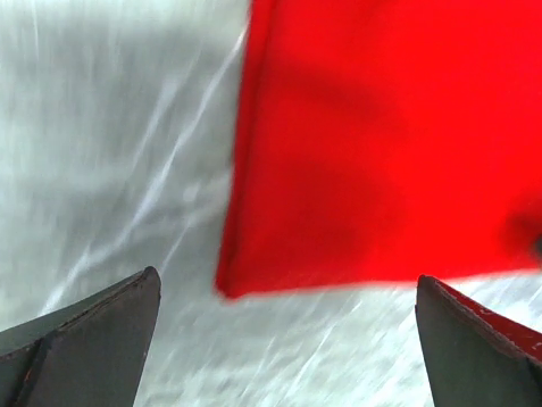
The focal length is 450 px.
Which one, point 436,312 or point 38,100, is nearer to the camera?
point 436,312

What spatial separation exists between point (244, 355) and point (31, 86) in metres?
0.148

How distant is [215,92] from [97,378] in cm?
10.7

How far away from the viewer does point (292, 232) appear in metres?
0.203

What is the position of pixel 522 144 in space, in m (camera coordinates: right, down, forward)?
(0.141, -0.033, 0.241)

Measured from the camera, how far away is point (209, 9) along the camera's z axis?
160mm

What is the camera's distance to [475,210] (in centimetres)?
24.1

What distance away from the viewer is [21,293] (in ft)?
0.548

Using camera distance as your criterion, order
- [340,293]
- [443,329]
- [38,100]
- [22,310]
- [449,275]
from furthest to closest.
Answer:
[449,275]
[340,293]
[22,310]
[38,100]
[443,329]

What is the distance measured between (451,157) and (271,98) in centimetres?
10.5

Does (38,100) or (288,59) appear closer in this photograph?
(38,100)

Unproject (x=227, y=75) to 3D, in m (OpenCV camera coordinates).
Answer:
(-0.016, -0.047, 0.170)

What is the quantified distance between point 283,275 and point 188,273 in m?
0.045

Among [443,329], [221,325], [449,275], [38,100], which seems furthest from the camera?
[449,275]

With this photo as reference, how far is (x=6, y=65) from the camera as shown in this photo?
14.3 centimetres

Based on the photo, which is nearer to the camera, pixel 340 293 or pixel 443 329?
pixel 443 329

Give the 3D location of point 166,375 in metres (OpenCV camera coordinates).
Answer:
(-0.048, 0.080, 0.206)

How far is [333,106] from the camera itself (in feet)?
0.612

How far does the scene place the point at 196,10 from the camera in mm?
158

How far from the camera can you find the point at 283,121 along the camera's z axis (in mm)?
183

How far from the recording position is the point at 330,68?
0.589 feet

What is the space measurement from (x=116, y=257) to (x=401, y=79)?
0.140 metres

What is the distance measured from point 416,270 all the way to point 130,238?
0.501 feet
